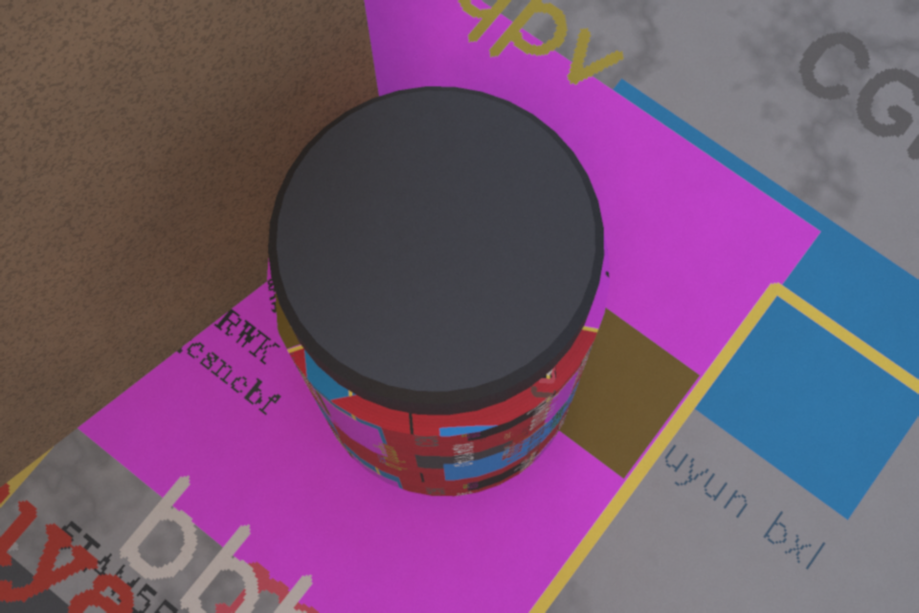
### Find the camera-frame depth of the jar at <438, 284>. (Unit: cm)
24.4

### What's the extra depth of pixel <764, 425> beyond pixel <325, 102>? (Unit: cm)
5.3

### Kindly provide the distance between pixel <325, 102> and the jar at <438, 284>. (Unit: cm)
7.6

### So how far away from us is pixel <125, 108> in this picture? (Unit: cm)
24.1

